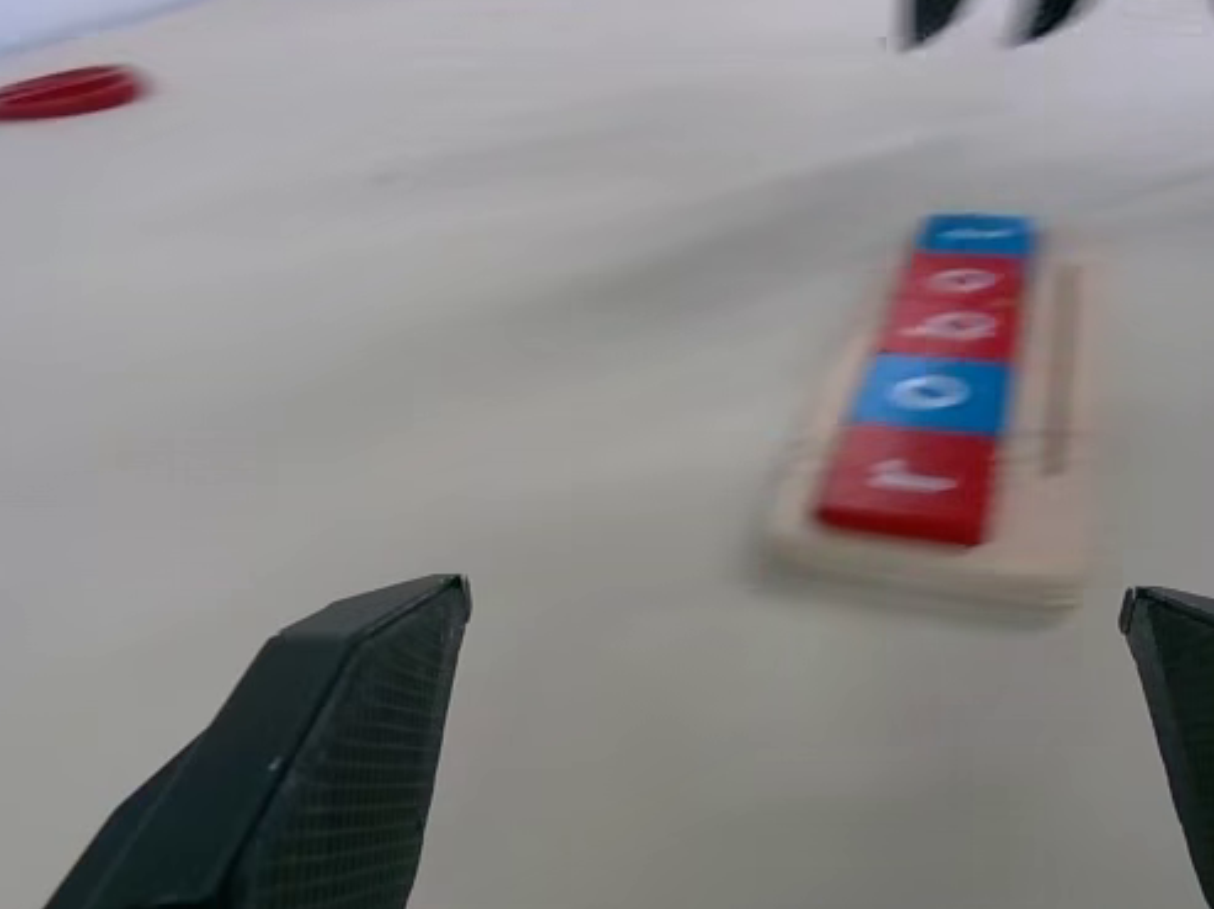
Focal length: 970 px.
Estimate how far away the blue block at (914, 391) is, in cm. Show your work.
True span ~ 2.9 cm
Endpoints: (863, 386), (1005, 401)
Span in the image = sqrt((1005 - 863)**2 + (401 - 386)**2) = 143 px
Depth = focal length * true span / span in the image = 970 * 2.9 / 143 = 19.7 cm
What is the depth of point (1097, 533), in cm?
17.5
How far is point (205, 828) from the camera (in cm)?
5.8
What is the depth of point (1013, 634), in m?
0.157
